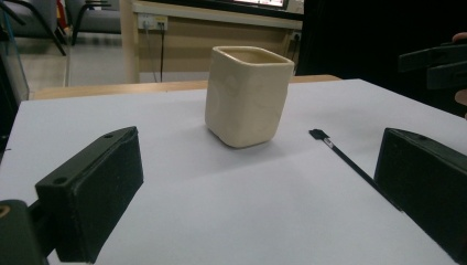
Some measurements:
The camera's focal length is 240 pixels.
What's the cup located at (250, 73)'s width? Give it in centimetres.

9.4 cm, roughly.

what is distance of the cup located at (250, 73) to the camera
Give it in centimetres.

24.5 cm or so.

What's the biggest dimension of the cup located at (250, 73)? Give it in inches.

close to 5.3 in

